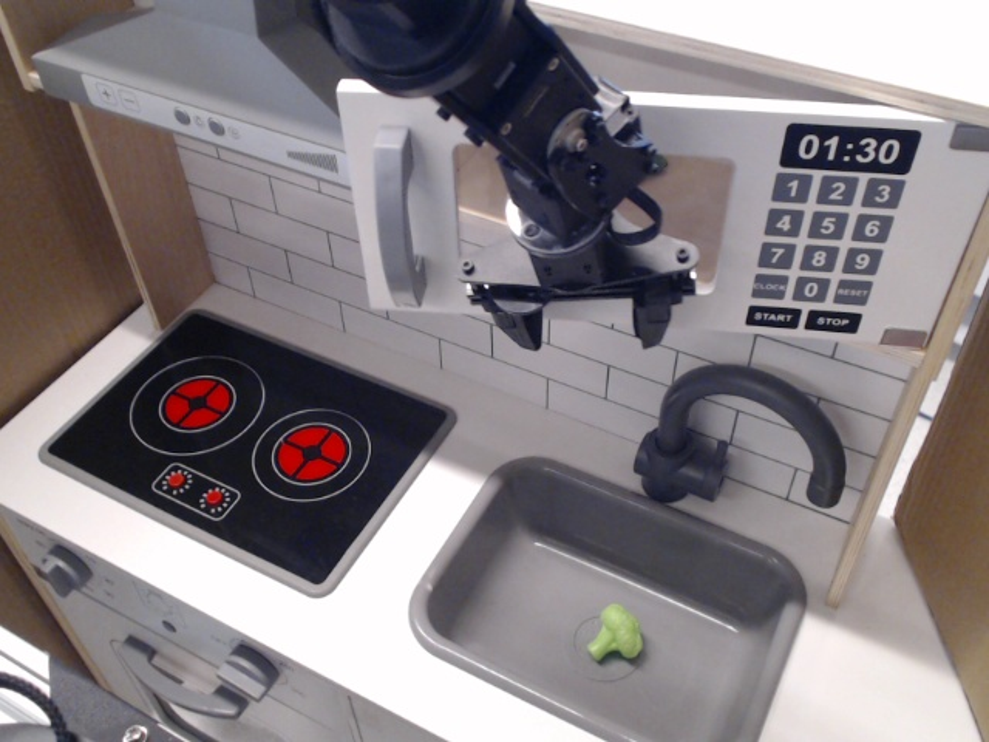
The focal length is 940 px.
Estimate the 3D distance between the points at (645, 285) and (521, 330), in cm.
6.2
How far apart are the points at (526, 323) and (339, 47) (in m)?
0.216
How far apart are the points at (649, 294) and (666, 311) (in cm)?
1.2
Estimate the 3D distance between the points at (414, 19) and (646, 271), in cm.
20.0
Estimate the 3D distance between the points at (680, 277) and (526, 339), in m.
0.081
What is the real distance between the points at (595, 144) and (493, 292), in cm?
12.6
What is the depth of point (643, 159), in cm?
33.6
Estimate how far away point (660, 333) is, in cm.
43.2
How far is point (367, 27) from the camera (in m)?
0.215
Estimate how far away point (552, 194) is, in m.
0.324
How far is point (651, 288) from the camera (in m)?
0.405
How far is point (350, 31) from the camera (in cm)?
22.7
